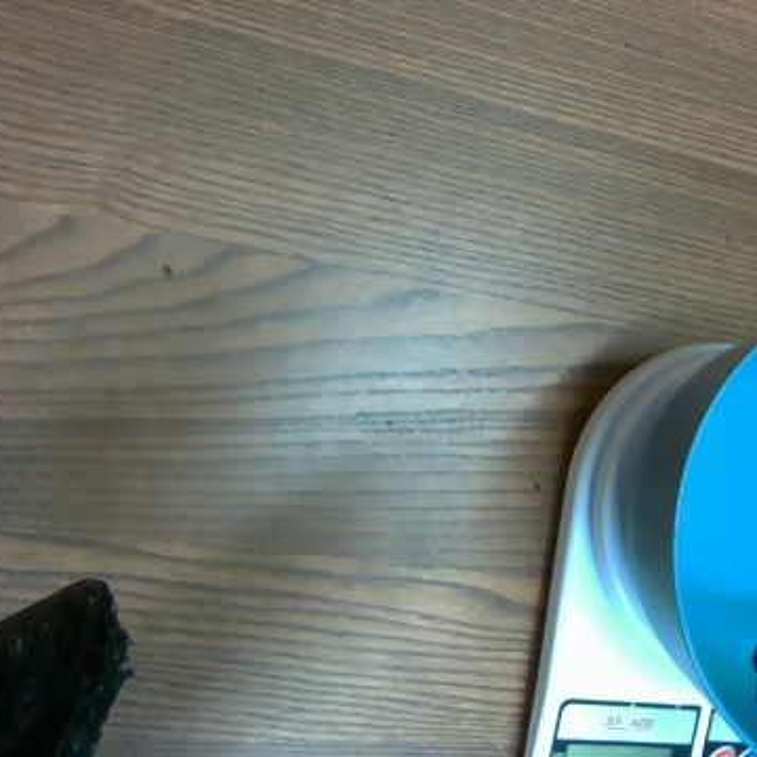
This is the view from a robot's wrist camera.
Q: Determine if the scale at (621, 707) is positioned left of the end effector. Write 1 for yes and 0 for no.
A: 0
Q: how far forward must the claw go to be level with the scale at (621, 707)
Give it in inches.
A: 5.0 in
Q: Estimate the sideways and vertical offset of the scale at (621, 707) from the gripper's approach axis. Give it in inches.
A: right by 2.7 in; down by 7.0 in
